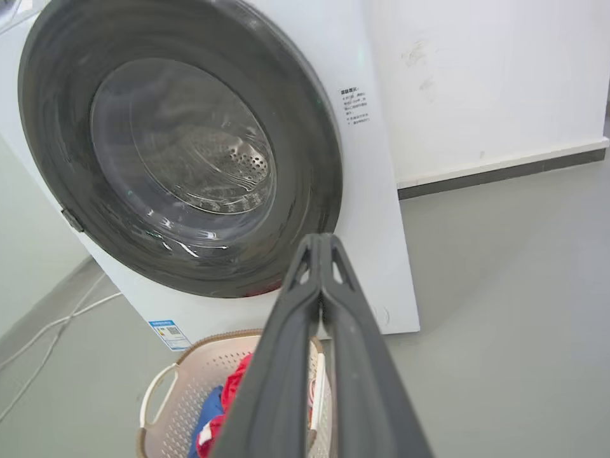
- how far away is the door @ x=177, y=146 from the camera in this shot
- 0.518 m
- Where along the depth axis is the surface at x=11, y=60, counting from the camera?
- 0.435 m
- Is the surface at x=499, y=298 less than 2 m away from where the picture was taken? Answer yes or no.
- yes
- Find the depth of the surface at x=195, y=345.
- 0.621 m
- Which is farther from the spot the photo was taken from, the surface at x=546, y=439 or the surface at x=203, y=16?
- the surface at x=546, y=439
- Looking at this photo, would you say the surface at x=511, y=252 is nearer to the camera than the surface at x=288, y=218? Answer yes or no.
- no
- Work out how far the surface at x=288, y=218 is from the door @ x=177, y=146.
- 0.226 m
